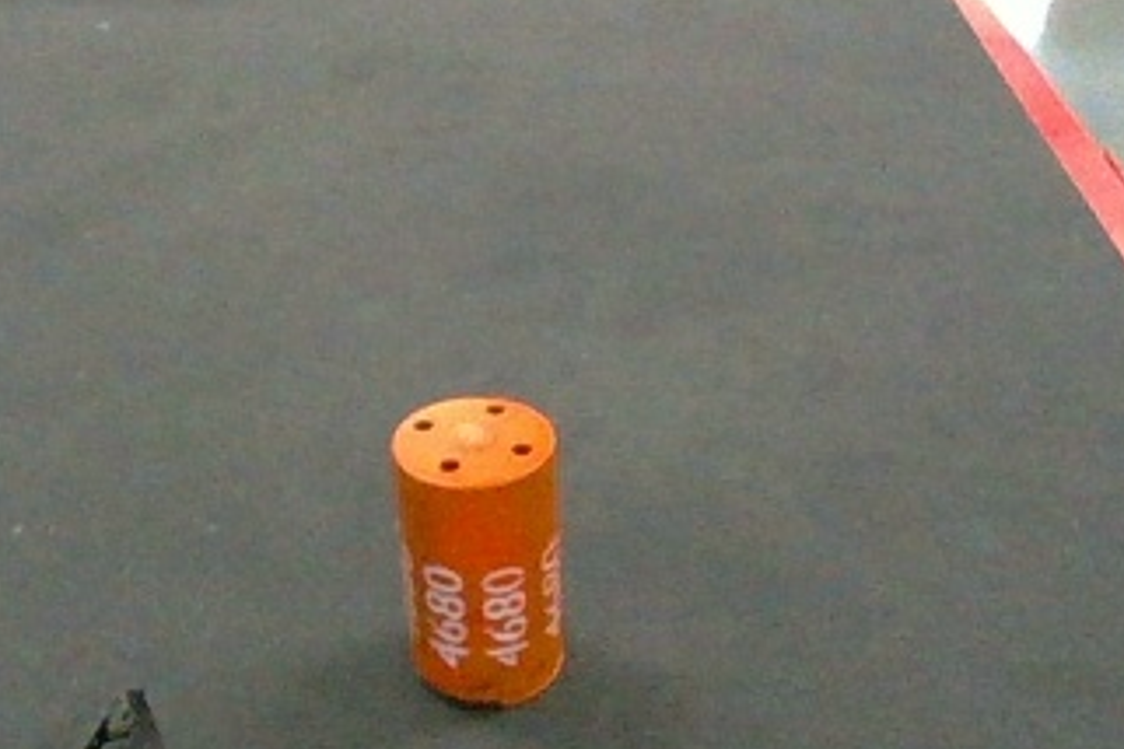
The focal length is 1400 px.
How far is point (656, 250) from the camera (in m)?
0.677
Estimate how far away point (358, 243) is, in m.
0.684
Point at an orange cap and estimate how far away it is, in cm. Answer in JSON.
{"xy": [477, 456], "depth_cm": 36.8}
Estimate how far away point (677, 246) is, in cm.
68.1
